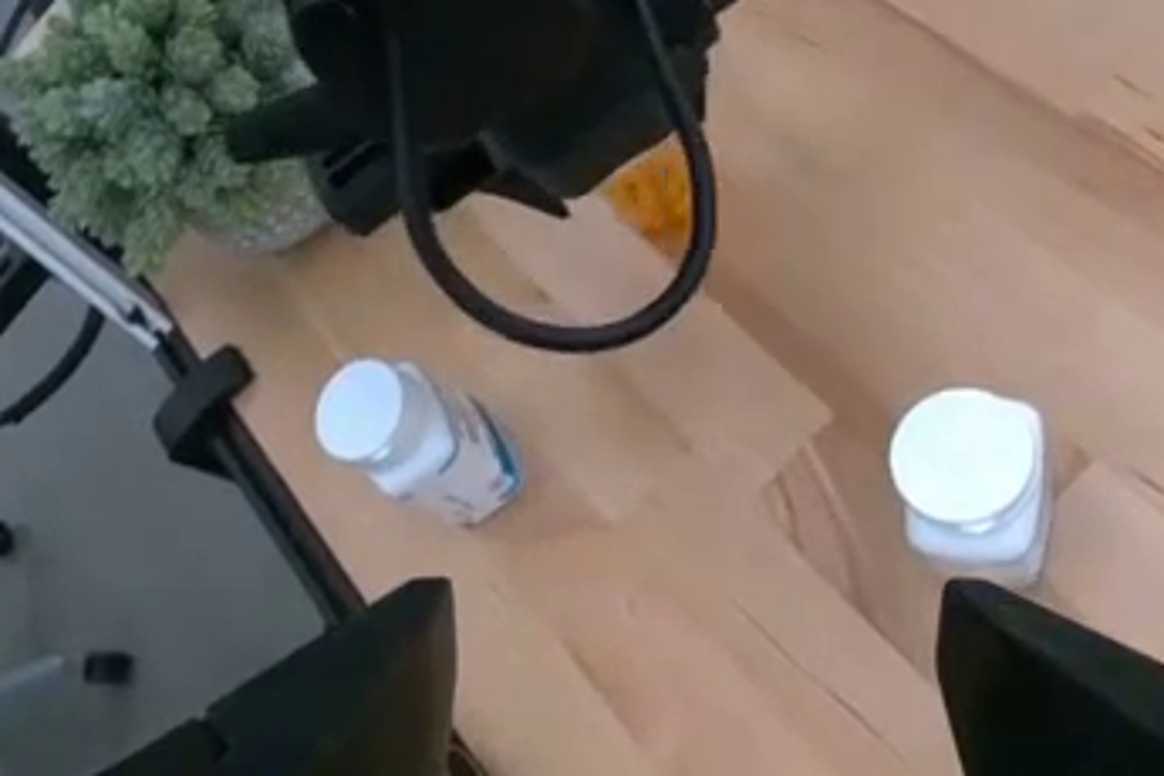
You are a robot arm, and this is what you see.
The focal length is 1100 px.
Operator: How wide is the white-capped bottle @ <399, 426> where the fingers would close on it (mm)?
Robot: Something like 45 mm.
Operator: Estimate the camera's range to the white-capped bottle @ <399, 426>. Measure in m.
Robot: Looks like 0.398 m.
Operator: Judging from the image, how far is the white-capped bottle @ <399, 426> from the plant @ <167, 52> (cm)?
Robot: Around 20.2 cm.
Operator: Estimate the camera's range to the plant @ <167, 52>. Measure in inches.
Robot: Estimated at 18.1 in.
